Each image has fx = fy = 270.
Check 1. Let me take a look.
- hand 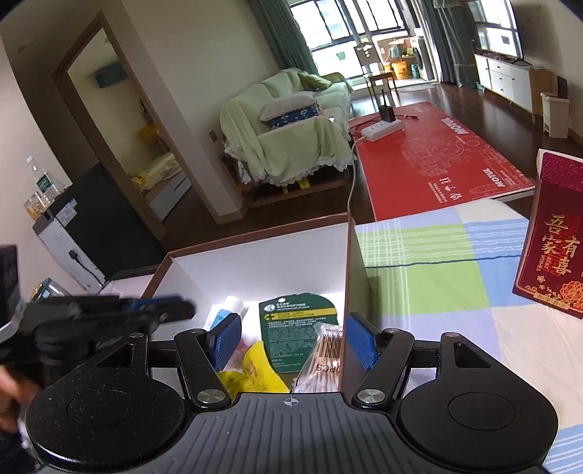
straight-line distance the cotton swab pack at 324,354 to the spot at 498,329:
18.7cm
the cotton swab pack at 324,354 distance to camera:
24.5cm
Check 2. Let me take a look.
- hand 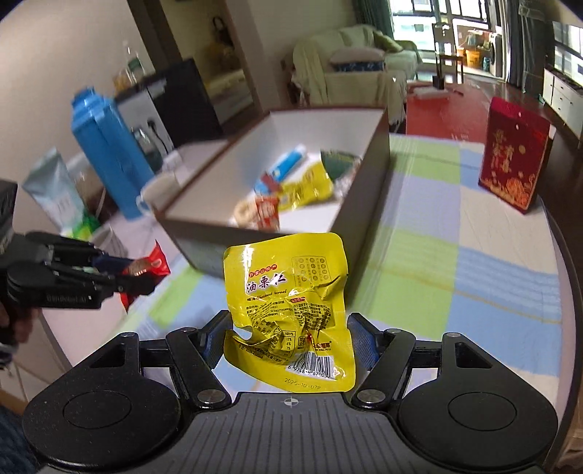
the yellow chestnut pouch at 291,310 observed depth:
13.6cm
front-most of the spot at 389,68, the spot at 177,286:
the spot at 177,286
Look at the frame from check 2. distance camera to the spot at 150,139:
69.9cm
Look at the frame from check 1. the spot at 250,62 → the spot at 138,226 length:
279.8cm
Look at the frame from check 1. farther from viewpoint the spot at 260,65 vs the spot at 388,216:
the spot at 260,65
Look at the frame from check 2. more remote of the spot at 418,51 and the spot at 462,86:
the spot at 418,51
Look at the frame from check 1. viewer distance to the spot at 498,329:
21.4cm
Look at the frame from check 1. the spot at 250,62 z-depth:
268.4cm
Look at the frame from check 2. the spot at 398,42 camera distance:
299.1cm
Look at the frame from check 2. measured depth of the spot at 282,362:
12.7cm
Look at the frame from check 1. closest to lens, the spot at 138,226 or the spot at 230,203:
the spot at 138,226
